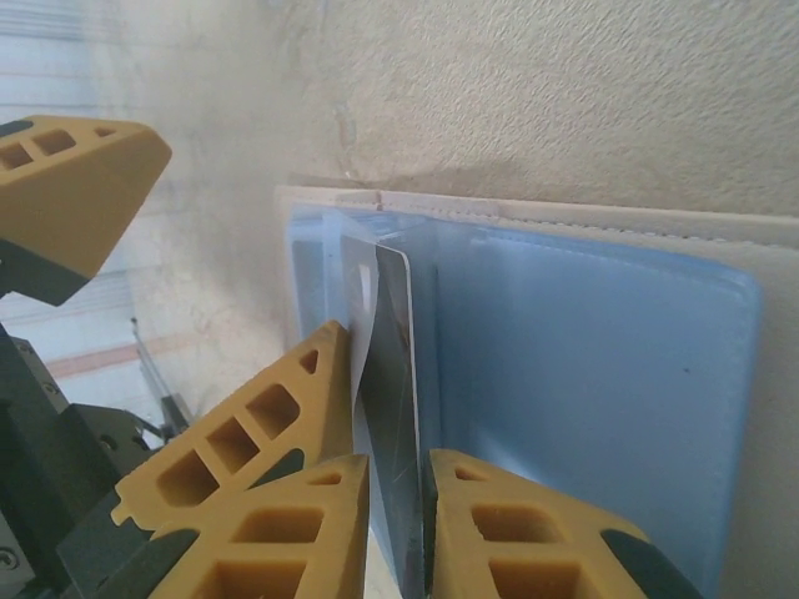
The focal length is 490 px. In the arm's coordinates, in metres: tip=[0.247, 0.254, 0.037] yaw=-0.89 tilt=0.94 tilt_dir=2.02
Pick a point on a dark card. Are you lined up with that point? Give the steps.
Dark card: at (397, 362)
Going straight down, the gripper lands at: (492, 431)
Error right in the image ≈ -0.018 m
Error up in the image ≈ 0.013 m
Image right, in the arm's axes = (cos(yaw), sin(yaw)) = (cos(-0.89), sin(-0.89)) = (0.629, -0.777)
Image up, in the arm's axes = (-sin(yaw), cos(yaw)) = (0.777, 0.629)
Move = error right × image right + error up × image up = -0.018 × (0.629, -0.777) + 0.013 × (0.777, 0.629) = (-0.001, 0.022) m
Goal = tip + move = (0.247, 0.254) + (-0.001, 0.022) = (0.246, 0.276) m
Distance to move = √((-0.001)² + 0.022²) = 0.022 m
Lined up (within 0.02 m)? 0.022 ≥ 0.02, so no
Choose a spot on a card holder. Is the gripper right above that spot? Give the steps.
Card holder: at (587, 362)
Going straight down, the gripper lands at: (492, 431)
Error right in the image ≈ 0.022 m
Error up in the image ≈ 0.024 m
Image right, in the arm's axes = (cos(yaw), sin(yaw)) = (cos(-0.89), sin(-0.89)) = (0.629, -0.777)
Image up, in the arm's axes = (-sin(yaw), cos(yaw)) = (0.777, 0.629)
Move = error right × image right + error up × image up = 0.022 × (0.629, -0.777) + 0.024 × (0.777, 0.629) = (0.032, -0.002) m
Goal = tip + move = (0.247, 0.254) + (0.032, -0.002) = (0.279, 0.252) m
Distance to move = √(0.032² + (-0.002)²) = 0.032 m
Lined up (within 0.02 m)? 0.032 ≥ 0.02, so no
